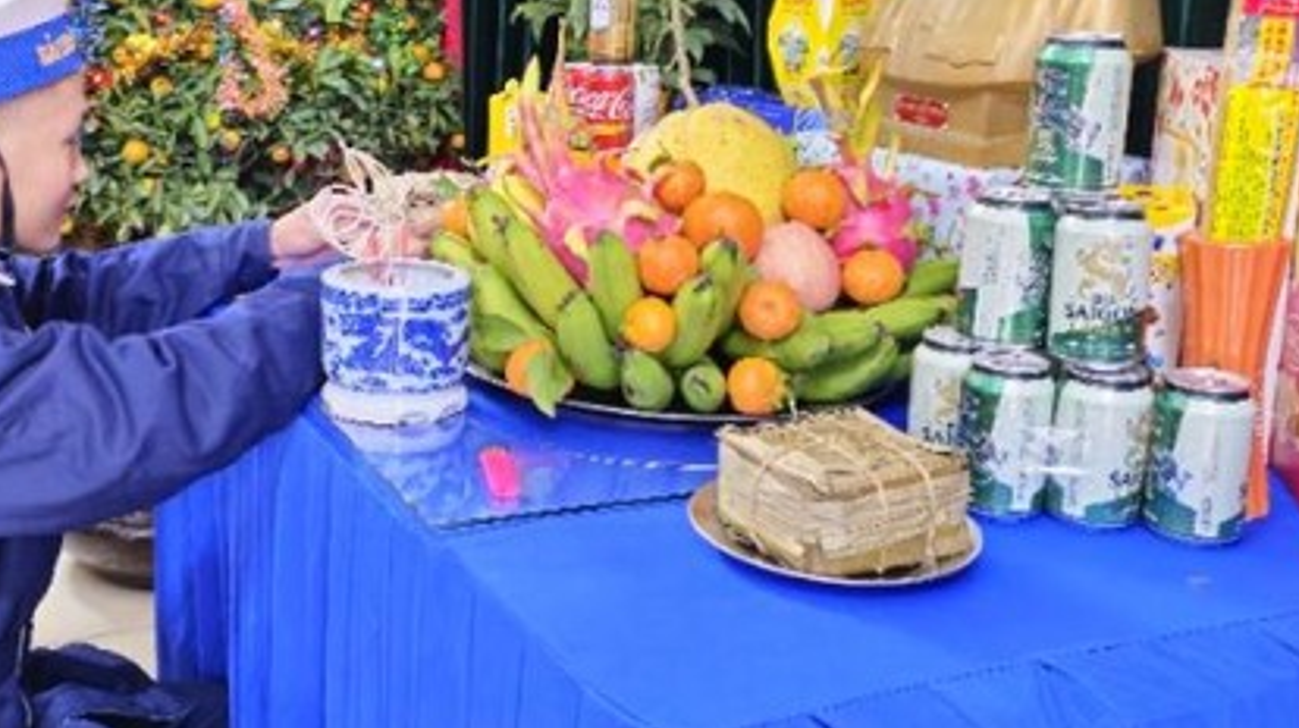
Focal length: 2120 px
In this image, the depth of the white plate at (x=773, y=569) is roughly 152 centimetres.
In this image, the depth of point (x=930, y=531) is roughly 152 centimetres.
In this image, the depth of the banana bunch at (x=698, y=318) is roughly 180 centimetres.
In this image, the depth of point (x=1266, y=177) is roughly 169 centimetres.
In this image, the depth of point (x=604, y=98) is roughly 239 centimetres.
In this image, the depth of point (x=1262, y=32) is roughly 170 centimetres.
